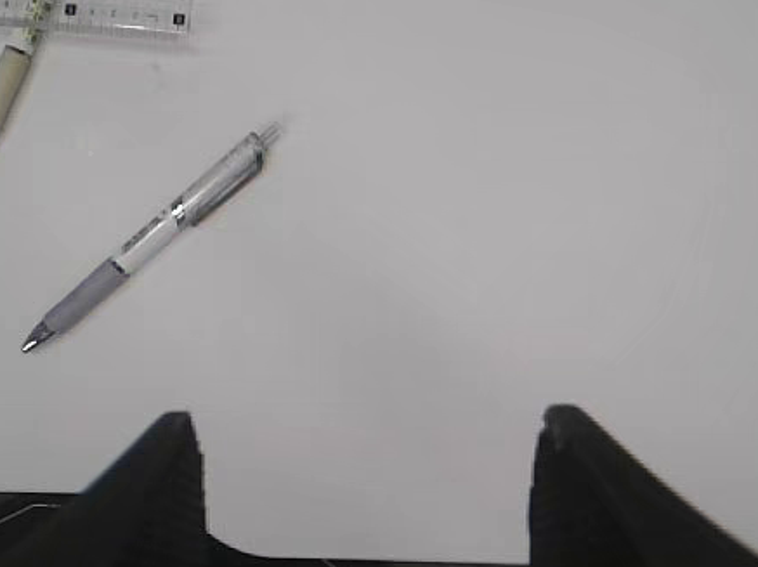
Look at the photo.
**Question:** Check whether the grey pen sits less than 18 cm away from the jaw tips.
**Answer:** no

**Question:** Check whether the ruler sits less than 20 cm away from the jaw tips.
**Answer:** no

